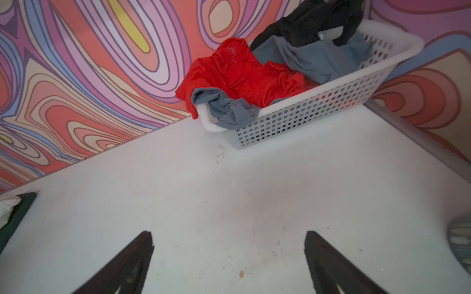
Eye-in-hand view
how far left-right is the white perforated plastic basket @ (x=318, y=112) relative to the hand
Round it.
Right: 17 cm.
alignment move for the crumpled red t-shirt @ (x=244, y=76)? Round it.
Right: 5 cm, up: 5 cm.
Calculate the end-effector-frame translation, excluding approach, that aligns the gripper with the grey t-shirt @ (x=318, y=60). Round it.
Right: 16 cm, up: 8 cm.
In the wrist view, how should the gripper be shifted to sit in line with the black t-shirt @ (x=311, y=22)? Round it.
Right: 18 cm, up: 15 cm.
Along the gripper's pointing direction, how far is the fingertip plane from the white perforated plastic basket @ (x=318, y=112)? Round it.
23 cm.
The grey t-shirt @ (x=318, y=60): how far in front of the fingers, along the direction the hand points? Round it.
25 cm.
Is the crumpled red t-shirt @ (x=244, y=76) beyond where the jaws end up after a 20 cm advance along their pointing direction? (yes/no)
Yes.
